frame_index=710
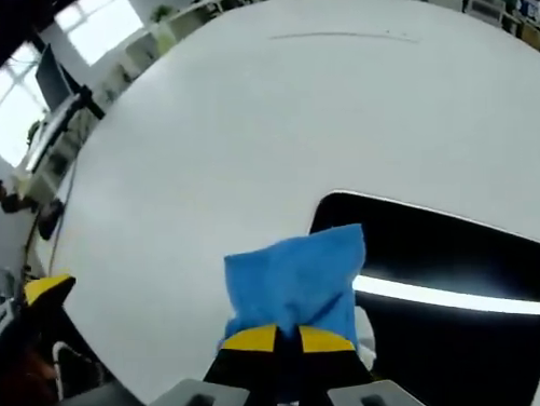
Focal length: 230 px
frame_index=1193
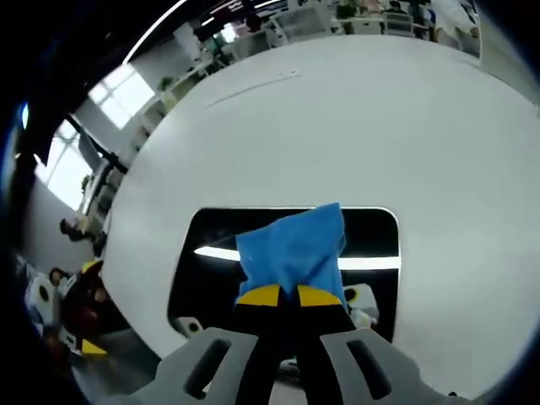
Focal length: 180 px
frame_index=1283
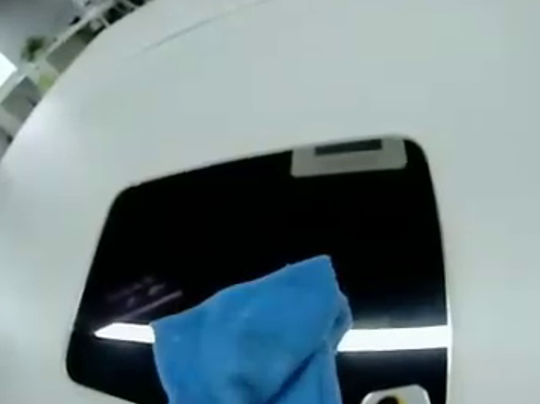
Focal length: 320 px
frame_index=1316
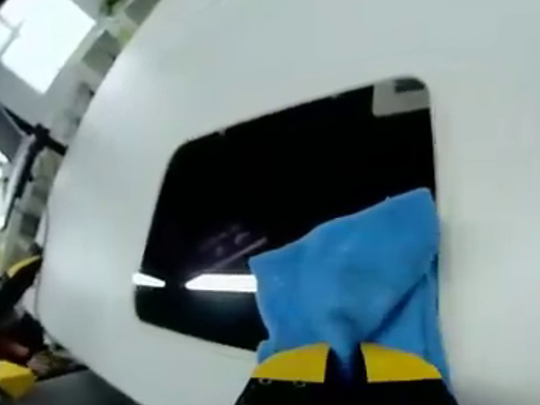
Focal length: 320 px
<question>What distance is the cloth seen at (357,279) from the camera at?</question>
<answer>The depth is 0.108 meters.</answer>
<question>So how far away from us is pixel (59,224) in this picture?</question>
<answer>Estimated at 0.522 meters.</answer>
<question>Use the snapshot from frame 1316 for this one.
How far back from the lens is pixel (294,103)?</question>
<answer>Estimated at 0.229 meters.</answer>
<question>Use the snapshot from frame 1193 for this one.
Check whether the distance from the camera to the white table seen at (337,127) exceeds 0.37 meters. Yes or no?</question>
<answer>no</answer>
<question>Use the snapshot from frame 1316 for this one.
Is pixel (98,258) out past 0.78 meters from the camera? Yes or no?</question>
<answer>no</answer>
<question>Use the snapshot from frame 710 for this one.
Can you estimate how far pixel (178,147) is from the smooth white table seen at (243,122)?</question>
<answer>Approximately 0.086 meters.</answer>
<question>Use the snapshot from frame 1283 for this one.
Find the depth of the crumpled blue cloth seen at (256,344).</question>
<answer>Close to 0.103 meters.</answer>
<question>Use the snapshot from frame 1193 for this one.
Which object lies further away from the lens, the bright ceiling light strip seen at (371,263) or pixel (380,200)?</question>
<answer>Pixel (380,200), by depth.</answer>
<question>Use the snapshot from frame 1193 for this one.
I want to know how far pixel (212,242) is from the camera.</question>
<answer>Depth: 0.183 meters.</answer>
